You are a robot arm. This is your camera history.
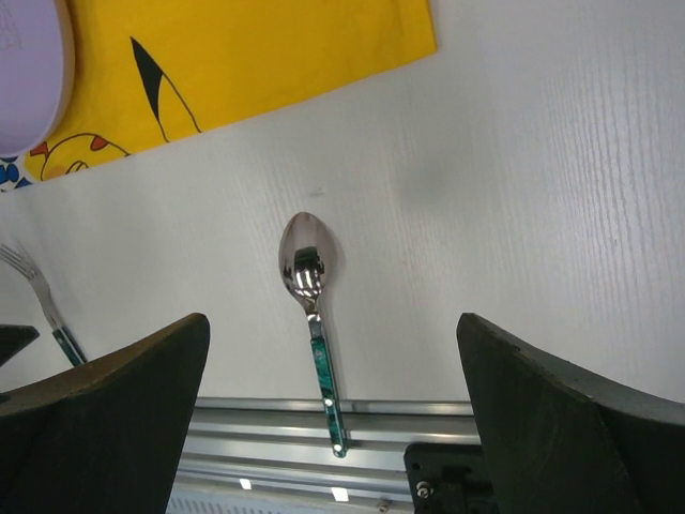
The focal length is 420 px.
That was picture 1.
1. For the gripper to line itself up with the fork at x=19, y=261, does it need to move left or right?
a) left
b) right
a
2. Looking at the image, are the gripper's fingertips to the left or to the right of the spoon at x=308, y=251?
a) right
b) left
a
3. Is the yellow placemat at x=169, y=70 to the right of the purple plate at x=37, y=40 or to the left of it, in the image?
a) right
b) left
a
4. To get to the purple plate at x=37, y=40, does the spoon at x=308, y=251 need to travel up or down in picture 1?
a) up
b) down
a
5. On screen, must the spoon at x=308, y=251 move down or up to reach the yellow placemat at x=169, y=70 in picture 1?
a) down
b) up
b
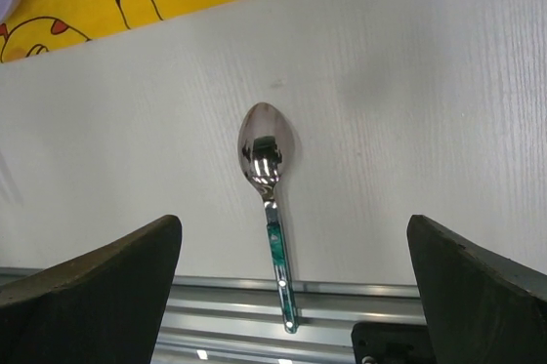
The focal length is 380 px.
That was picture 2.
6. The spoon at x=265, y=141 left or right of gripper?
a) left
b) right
a
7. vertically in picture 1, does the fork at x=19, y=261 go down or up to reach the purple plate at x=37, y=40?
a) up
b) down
a
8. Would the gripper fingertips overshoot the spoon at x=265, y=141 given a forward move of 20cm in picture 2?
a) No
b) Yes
b
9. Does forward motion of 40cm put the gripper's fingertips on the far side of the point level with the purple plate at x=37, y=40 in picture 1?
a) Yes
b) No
a
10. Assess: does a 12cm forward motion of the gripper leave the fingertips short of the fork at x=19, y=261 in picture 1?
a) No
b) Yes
b
